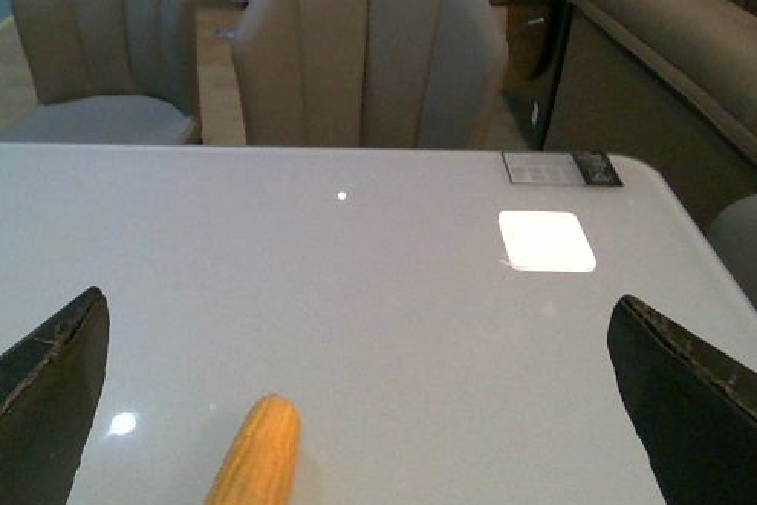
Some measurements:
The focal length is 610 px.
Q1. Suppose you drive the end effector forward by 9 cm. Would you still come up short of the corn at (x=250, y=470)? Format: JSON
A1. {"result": true}

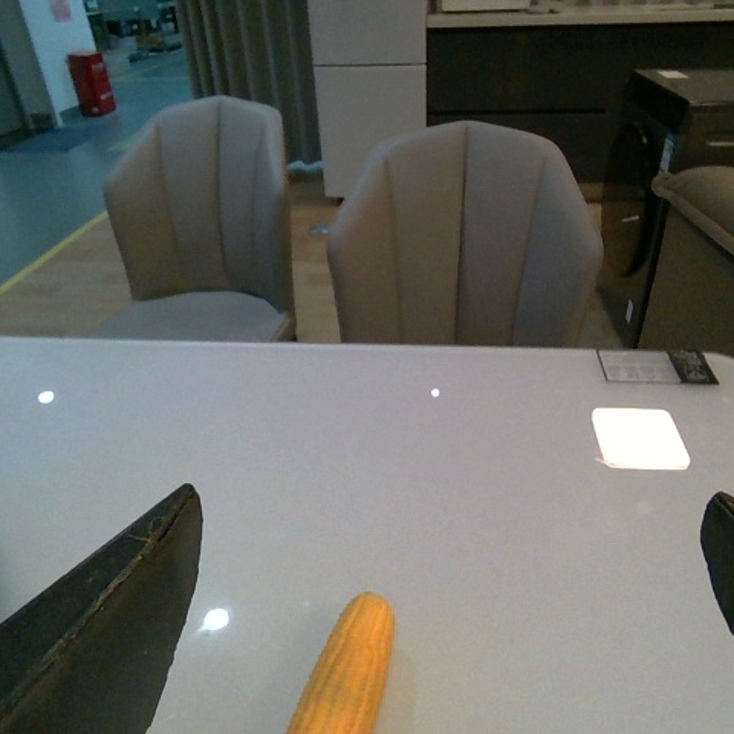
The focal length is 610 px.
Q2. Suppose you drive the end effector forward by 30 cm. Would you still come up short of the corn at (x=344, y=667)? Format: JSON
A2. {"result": false}

